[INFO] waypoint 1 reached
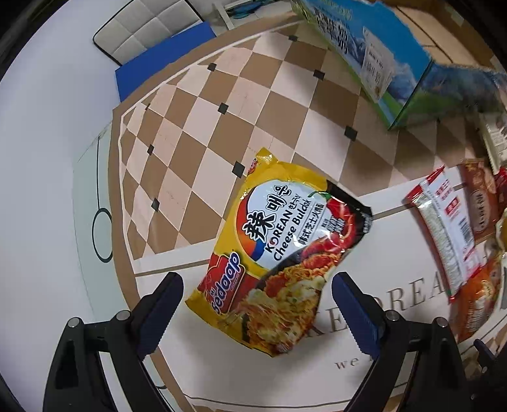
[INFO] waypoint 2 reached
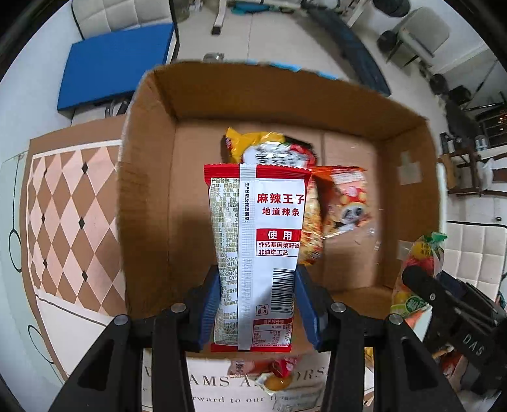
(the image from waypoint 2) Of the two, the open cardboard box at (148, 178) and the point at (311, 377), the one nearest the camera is the open cardboard box at (148, 178).
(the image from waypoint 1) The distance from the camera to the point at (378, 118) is 14.6 cm.
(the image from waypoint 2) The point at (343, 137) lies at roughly 25.3 cm from the camera.
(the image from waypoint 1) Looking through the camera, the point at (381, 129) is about 14.5 cm away.
